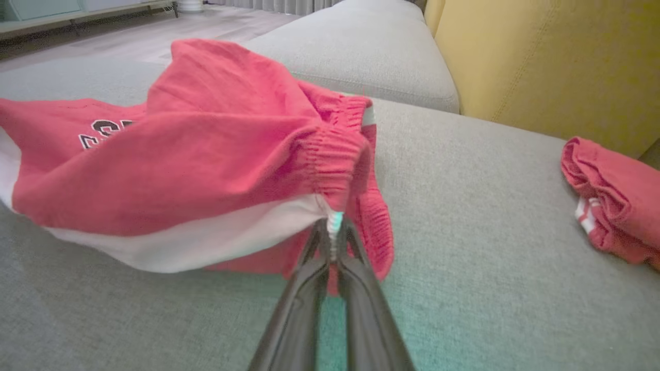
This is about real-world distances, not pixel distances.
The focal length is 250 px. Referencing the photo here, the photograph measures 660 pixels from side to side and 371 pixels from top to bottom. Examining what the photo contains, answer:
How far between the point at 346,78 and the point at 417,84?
0.149m

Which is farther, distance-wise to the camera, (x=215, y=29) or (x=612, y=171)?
(x=215, y=29)

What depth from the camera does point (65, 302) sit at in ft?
0.405

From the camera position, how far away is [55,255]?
0.139 m

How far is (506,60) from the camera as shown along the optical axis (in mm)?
428

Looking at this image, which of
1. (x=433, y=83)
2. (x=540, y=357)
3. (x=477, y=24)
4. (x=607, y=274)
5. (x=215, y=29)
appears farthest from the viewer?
(x=215, y=29)

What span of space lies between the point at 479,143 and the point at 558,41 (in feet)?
0.879

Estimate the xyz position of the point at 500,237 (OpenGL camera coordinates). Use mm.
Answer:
(116, -21, -171)

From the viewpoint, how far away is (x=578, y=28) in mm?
339

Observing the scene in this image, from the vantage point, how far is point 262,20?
270.6cm

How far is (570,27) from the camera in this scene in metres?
0.342

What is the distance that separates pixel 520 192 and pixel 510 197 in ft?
0.049

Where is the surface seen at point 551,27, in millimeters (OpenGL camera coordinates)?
(327, 266, -355)

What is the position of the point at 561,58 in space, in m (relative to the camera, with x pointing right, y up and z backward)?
(0.351, 0.224, -0.366)

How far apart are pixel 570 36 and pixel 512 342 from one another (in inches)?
18.28

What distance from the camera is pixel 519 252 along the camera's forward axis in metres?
0.164

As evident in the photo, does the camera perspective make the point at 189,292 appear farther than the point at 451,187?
No

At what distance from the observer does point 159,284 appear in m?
0.133

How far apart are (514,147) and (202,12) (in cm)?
363.6

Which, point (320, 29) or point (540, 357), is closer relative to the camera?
point (540, 357)

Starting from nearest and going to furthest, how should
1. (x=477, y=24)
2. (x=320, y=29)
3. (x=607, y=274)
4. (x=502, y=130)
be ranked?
(x=607, y=274), (x=502, y=130), (x=477, y=24), (x=320, y=29)

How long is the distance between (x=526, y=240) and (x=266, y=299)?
17.5 centimetres

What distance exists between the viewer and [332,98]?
0.579 feet
